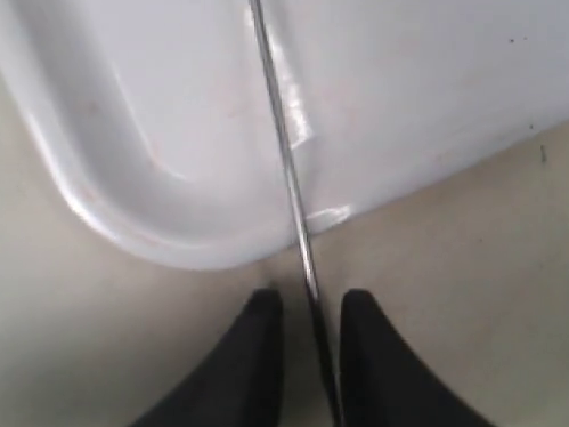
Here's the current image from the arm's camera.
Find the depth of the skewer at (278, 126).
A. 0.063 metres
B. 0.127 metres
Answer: B. 0.127 metres
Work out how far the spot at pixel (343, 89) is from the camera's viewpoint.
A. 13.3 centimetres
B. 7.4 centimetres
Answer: A. 13.3 centimetres
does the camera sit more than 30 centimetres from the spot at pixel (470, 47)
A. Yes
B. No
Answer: B. No
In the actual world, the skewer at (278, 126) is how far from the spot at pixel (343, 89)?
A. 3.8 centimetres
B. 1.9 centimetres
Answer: B. 1.9 centimetres
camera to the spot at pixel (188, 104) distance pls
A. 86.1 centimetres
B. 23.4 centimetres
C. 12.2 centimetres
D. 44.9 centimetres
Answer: C. 12.2 centimetres
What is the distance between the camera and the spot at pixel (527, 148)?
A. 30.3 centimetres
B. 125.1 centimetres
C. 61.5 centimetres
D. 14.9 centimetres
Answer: D. 14.9 centimetres
